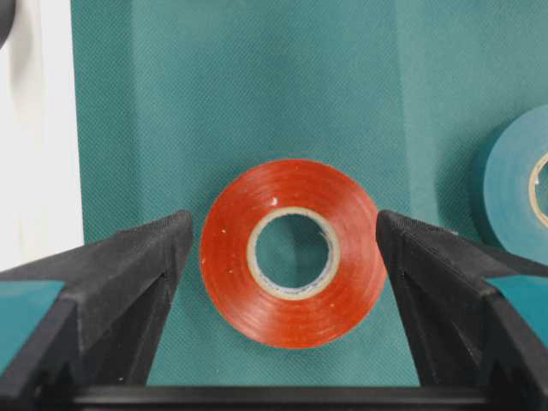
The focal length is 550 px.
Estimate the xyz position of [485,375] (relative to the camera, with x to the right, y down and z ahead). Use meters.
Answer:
(0.040, 0.031, 0.098)

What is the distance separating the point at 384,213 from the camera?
156mm

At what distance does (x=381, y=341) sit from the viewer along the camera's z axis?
0.759ft

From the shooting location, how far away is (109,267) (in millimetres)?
109

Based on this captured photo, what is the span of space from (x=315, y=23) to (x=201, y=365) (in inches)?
6.11

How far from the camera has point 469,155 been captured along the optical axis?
0.772 feet

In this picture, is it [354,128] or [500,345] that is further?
[354,128]

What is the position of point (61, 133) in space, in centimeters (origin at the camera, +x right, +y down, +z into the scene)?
(-7.2, -2.4, 19.3)

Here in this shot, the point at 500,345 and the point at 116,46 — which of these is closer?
the point at 500,345

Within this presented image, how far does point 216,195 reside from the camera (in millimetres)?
234

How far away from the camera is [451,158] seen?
0.235m

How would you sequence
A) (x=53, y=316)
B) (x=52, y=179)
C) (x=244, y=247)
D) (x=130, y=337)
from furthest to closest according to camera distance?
1. (x=244, y=247)
2. (x=52, y=179)
3. (x=130, y=337)
4. (x=53, y=316)

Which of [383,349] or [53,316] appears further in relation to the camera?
[383,349]

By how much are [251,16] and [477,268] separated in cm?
16.8

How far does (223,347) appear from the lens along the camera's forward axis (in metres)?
0.231

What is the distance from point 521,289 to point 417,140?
0.147m

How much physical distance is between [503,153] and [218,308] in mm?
128

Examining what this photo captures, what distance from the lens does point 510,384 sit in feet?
0.288

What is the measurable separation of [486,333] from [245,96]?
16.4 cm

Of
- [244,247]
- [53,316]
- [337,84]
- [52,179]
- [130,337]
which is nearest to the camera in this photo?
[53,316]

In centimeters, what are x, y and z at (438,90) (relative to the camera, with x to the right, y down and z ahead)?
(7.6, -4.8, 23.7)

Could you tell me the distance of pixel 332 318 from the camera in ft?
0.703

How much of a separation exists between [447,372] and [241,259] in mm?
108
